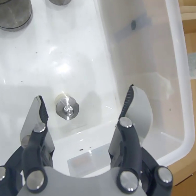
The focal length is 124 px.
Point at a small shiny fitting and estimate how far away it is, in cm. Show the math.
Pixel: (66, 110)
Opposite edges: (59, 115), (72, 98)
Size in the image = √((72 - 59)² + (115 - 98)²) = 21 px
Real size ≈ 2.8 cm
Depth = focal length × real size / size in the image = 124 × 2.8 / 21 = 16.5 cm
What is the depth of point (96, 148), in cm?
19.1
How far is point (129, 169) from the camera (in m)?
0.061
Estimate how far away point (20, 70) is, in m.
0.155
